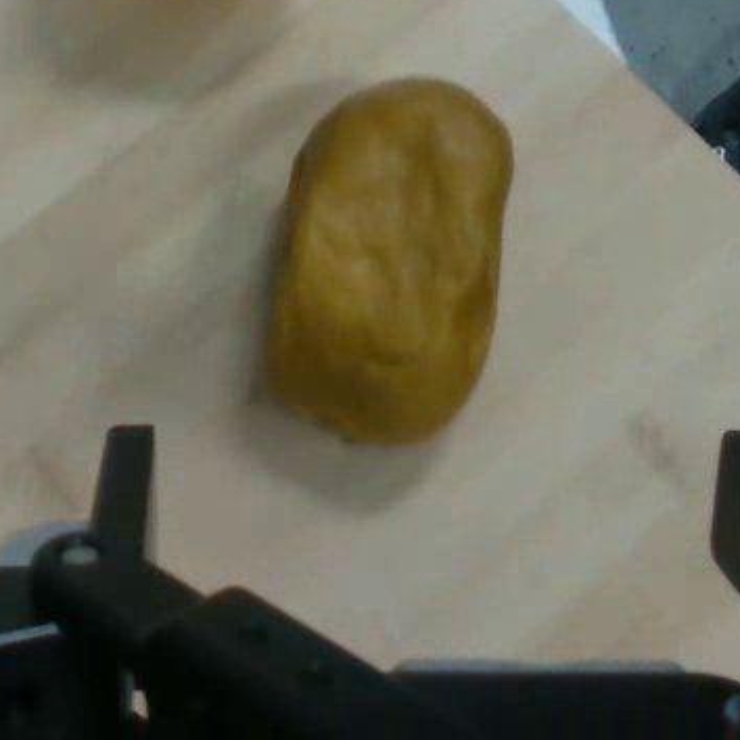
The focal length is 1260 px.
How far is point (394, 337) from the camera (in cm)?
28.9
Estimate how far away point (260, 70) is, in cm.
36.3
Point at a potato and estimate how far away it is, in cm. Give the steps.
Pixel: (400, 176)
Endpoints: (368, 440), (411, 79)
Size in pixels = sqrt((411 - 368)**2 + (440 - 79)**2) = 364 px
Real size ~ 9.0 cm
Distance from the camera = focal length * real size / size in pixels = 1260 * 9.0 / 364 = 31.2 cm
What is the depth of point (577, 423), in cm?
33.0
